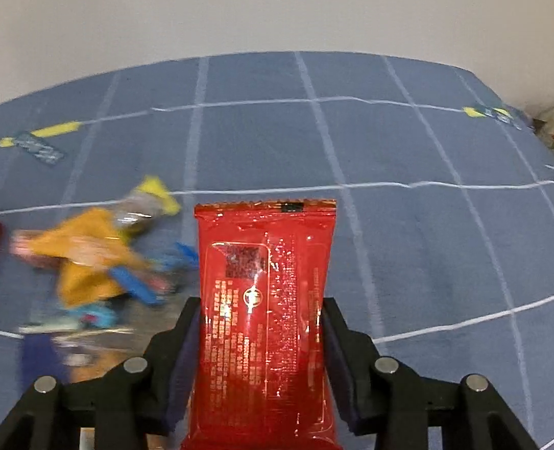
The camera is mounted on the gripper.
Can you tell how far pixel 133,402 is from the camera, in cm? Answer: 6.3
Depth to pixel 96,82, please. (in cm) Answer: 35.1
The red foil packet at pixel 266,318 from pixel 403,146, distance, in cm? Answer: 24.4
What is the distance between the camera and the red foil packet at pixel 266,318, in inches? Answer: 4.3
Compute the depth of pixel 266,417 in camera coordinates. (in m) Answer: 0.095
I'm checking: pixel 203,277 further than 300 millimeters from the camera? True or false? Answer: false
